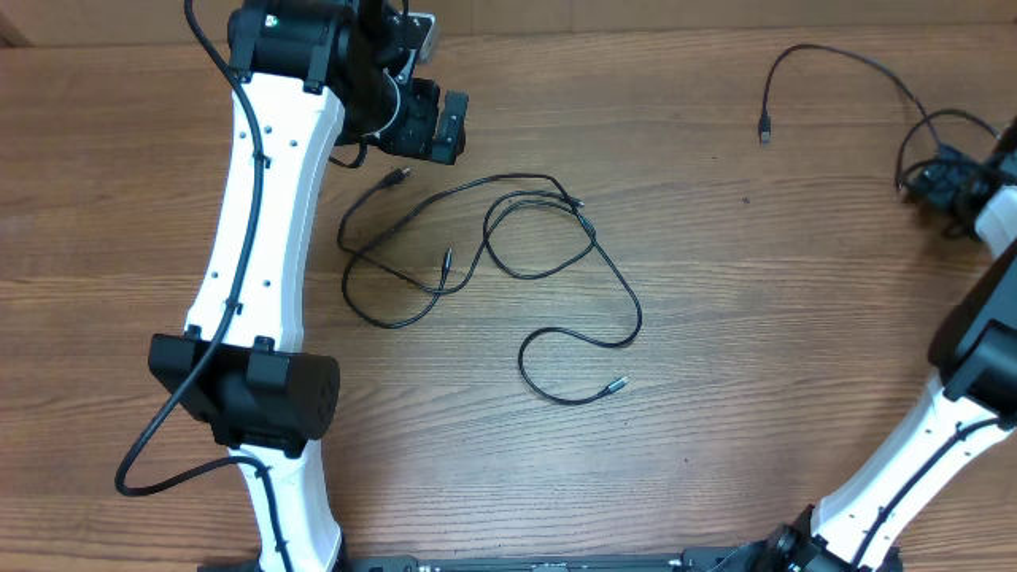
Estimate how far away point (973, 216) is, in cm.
75.0
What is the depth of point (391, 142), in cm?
65.0
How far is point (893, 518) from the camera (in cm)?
64.0
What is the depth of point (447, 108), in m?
0.667
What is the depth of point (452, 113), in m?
0.659
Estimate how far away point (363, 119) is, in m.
0.600
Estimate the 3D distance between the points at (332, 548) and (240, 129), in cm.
40.1
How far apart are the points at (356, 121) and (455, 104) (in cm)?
10.5
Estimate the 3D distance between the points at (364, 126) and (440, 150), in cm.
7.6
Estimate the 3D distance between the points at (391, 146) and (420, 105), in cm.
4.5
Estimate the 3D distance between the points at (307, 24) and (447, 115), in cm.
20.0
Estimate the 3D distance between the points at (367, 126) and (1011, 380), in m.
0.553
